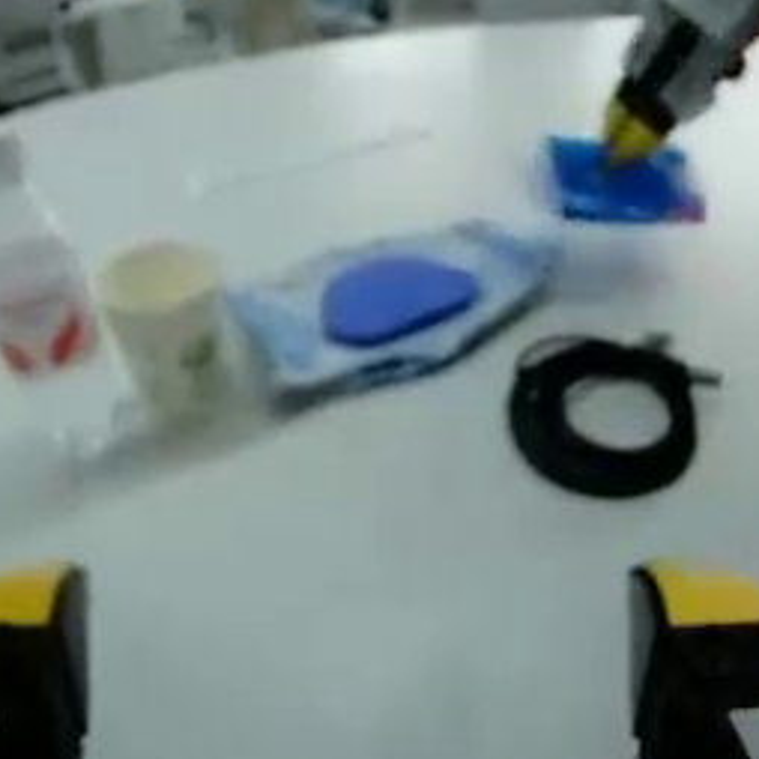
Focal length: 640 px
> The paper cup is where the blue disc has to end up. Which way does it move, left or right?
left
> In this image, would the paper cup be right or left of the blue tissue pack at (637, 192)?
left
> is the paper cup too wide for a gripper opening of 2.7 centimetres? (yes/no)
yes
